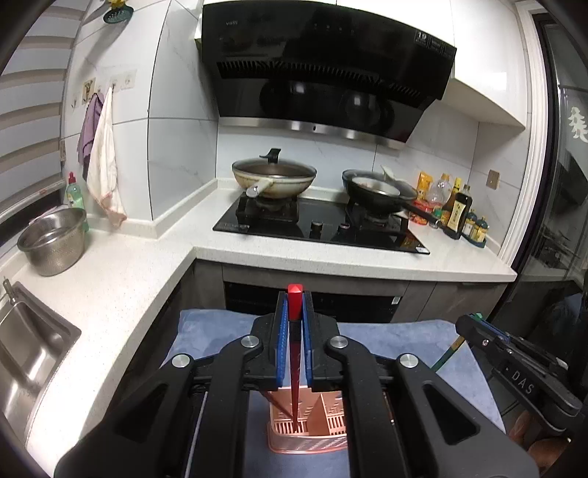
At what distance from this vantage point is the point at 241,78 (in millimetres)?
724

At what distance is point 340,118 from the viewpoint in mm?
869

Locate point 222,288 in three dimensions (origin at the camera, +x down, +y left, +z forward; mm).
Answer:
(157, 228, 681)

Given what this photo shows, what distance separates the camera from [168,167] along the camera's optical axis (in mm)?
617

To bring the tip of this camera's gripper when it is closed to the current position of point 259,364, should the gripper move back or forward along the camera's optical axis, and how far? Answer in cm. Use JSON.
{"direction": "back", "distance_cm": 6.0}

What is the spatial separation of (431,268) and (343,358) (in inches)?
28.17

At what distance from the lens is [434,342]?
1.401 ft

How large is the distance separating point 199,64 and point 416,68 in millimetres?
782

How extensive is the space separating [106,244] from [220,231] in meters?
0.389

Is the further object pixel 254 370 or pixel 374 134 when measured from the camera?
pixel 374 134

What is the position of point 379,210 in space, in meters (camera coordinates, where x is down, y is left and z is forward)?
(-0.106, -0.321, 0.808)

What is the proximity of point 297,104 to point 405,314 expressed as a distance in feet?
3.070

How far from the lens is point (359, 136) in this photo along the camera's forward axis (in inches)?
36.59

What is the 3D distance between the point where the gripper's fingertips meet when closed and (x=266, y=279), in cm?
53.8

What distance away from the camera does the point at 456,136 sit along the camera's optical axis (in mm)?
940

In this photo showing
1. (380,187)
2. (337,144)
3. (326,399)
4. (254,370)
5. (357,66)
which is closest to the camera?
(254,370)

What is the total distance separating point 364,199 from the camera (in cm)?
79.9

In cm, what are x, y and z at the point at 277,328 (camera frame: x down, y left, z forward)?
(3.8, 0.7, 8.9)

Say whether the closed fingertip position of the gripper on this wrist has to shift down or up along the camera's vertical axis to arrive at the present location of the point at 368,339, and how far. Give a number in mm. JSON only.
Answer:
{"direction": "down", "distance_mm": 186}

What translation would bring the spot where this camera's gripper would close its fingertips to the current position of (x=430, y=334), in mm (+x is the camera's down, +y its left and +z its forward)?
(204, -339, 322)

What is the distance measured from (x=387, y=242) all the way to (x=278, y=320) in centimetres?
74.6

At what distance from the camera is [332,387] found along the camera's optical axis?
0.214 feet

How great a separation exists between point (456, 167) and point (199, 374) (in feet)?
4.734

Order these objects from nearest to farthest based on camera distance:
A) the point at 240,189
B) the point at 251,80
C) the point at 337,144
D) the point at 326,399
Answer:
1. the point at 326,399
2. the point at 251,80
3. the point at 337,144
4. the point at 240,189

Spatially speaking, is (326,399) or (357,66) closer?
(326,399)

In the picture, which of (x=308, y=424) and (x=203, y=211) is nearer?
(x=308, y=424)

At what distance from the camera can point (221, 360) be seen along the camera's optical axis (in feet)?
0.221
